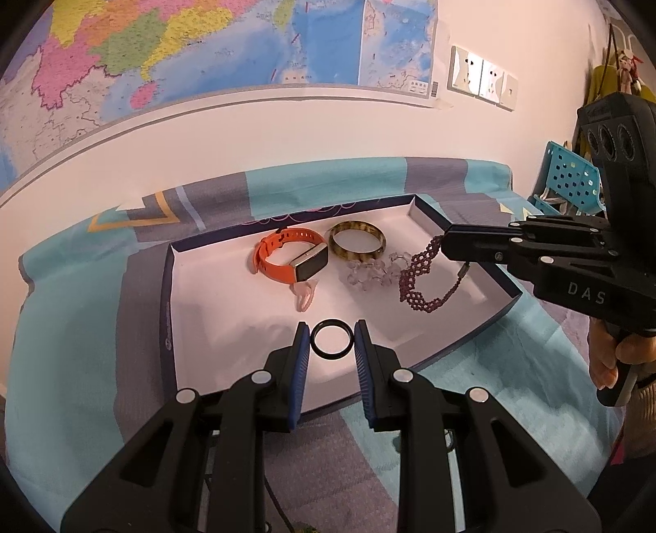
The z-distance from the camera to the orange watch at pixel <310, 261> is 22 centimeters.
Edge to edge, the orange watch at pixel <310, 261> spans 7 centimeters.
